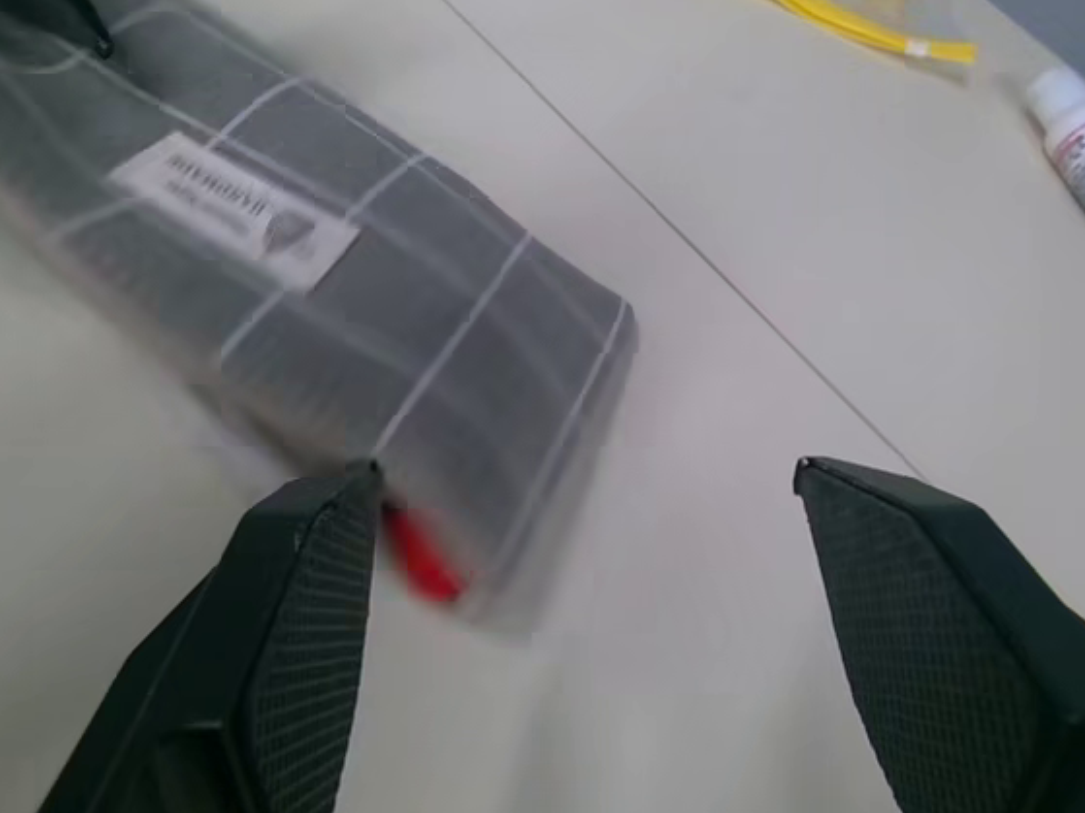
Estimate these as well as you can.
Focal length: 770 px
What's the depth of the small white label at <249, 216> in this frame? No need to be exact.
Roughly 18 centimeters from the viewpoint.
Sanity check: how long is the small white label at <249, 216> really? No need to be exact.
around 5 centimeters
